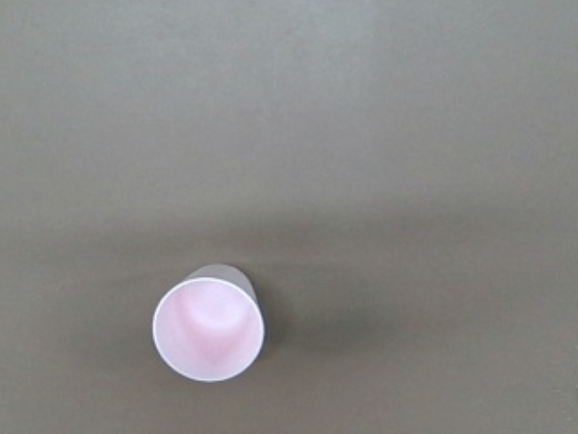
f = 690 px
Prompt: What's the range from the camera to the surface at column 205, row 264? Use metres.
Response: 0.545 m.

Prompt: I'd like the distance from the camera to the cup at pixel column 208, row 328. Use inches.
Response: 20.8 in.

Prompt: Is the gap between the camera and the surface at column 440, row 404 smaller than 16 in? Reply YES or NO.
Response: NO.

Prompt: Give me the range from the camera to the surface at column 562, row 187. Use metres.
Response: 0.537 m.

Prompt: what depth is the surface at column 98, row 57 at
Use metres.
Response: 0.512 m.

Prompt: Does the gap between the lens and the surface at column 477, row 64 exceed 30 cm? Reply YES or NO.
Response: YES.

